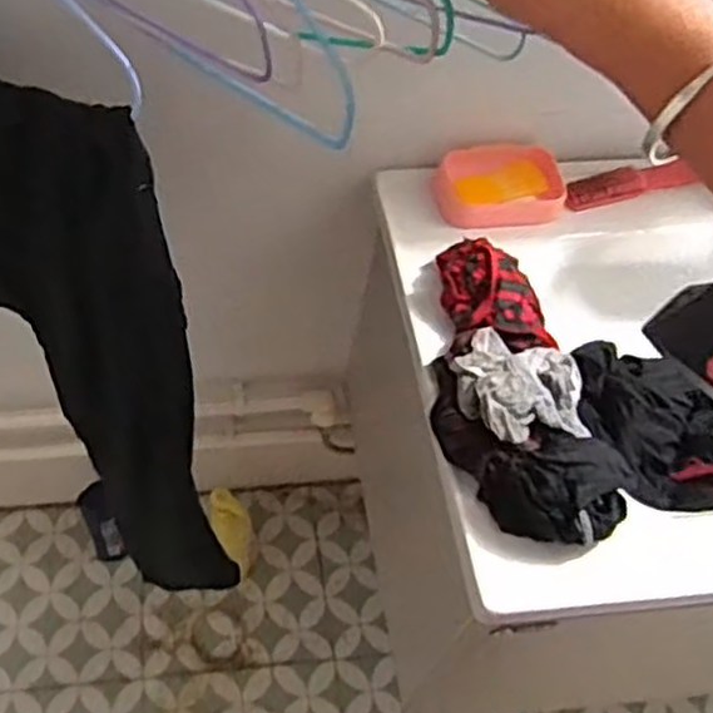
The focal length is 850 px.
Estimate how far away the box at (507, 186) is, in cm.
89.1
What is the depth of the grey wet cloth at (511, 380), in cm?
71.9
